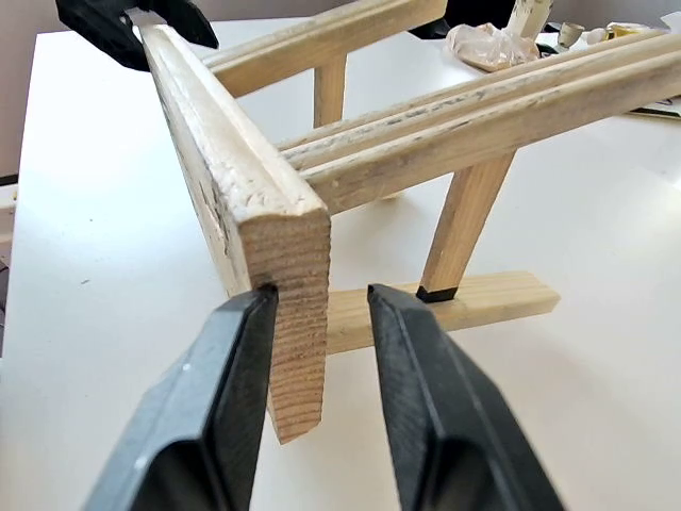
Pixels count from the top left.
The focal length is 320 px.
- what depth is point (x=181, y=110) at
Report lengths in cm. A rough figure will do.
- 13 cm, roughly.
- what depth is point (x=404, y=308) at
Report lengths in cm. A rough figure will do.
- 8 cm, roughly.
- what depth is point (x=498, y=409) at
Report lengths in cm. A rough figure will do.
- 6 cm, roughly.
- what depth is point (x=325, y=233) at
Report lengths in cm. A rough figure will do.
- 9 cm, roughly.
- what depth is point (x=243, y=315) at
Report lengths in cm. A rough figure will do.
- 8 cm, roughly.
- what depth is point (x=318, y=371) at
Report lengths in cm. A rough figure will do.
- 13 cm, roughly.
